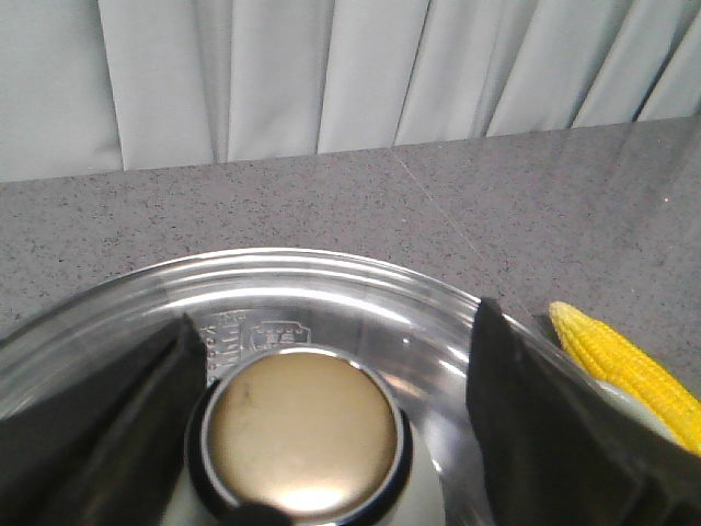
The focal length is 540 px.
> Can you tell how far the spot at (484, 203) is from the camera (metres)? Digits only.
0.539
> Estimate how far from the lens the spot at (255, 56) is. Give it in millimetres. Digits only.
473
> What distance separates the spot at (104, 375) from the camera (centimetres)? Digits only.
8.5
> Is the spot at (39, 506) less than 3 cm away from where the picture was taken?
nope
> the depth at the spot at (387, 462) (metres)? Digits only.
0.098
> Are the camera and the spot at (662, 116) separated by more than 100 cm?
nope
